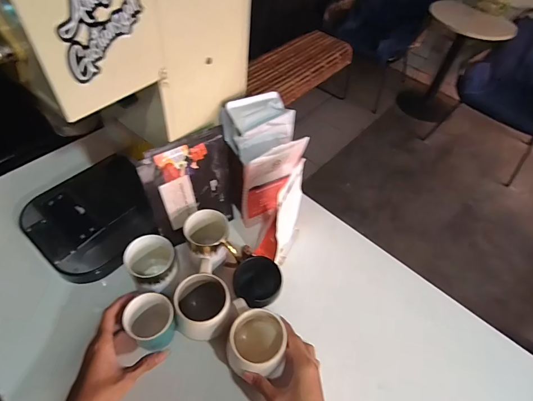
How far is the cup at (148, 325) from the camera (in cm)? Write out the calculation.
Opposite edges: (150, 292), (150, 351)
Actual size: about 8.6 cm
Size in pixels = 351 - 292 = 59 px
Focal length: about 330 px
Depth = focal length * actual size / size in pixels = 330 * 8.6 / 59 = 48.1 cm
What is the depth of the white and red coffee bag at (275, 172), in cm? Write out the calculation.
Opposite edges: (306, 137), (245, 226)
Actual size: about 19.8 cm
Size in pixels = sqrt((306 - 245)^2 + (226 - 137)^2) = 108 px
Depth = focal length * actual size / size in pixels = 330 * 19.8 / 108 = 60.5 cm
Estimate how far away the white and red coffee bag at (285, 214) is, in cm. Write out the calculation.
Opposite edges: (304, 158), (262, 256)
Actual size: about 18.7 cm
Size in pixels = sqrt((304 - 262)^2 + (256 - 158)^2) = 107 px
Depth = focal length * actual size / size in pixels = 330 * 18.7 / 107 = 57.7 cm
